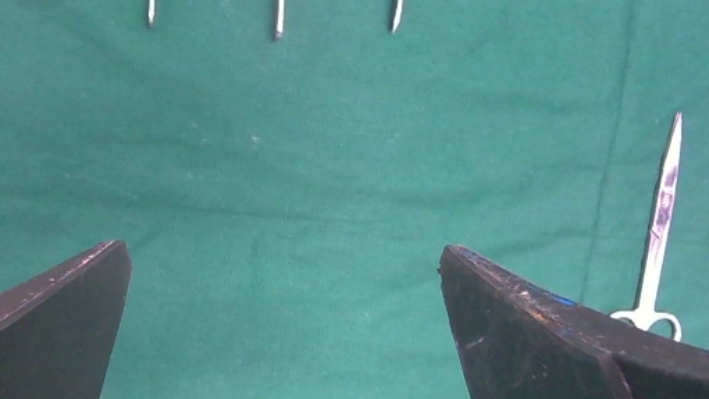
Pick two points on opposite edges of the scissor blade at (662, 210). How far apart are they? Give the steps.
Physical size ≈ 10.2 cm
Edges: (645, 303), (681, 115)
Size in pixels = √((681 − 645)² + (303 − 115)²) = 191 px
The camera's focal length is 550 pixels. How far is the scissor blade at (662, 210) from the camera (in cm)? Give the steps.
Depth = focal length × physical size ÷ size in pixels = 550 × 10.2 ÷ 191 = 29.4 cm
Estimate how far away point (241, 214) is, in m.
0.24
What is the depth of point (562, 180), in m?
0.27
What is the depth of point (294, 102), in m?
0.24
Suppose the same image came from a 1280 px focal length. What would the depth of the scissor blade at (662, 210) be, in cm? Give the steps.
Depth = focal length × physical size ÷ size in pixels = 1280 × 10.2 ÷ 191 = 68.4 cm
